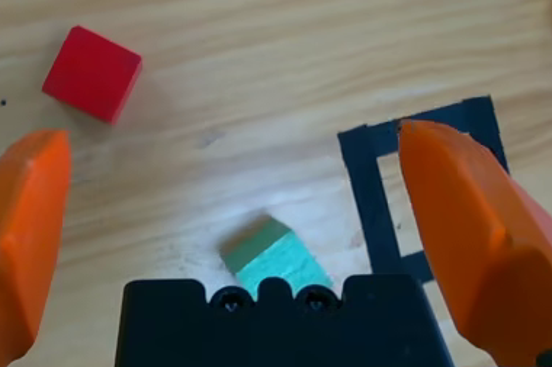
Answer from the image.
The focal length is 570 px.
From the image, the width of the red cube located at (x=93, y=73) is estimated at 42 millimeters.
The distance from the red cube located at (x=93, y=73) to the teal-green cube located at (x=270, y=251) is 131 millimeters.
